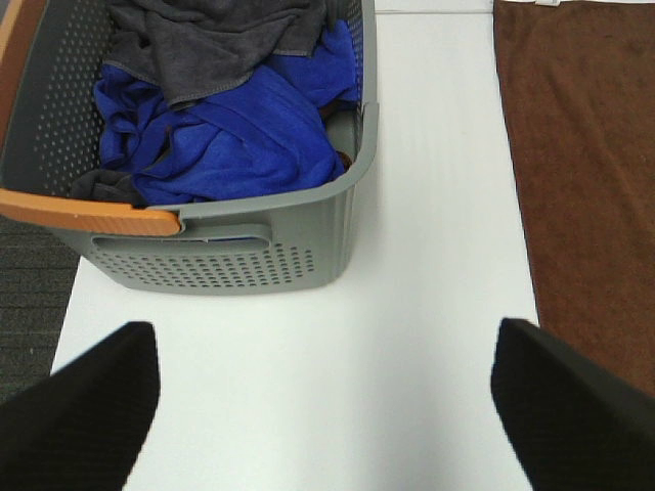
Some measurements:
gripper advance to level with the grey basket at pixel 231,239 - 233 mm
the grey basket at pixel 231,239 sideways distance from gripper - Left: 64 mm
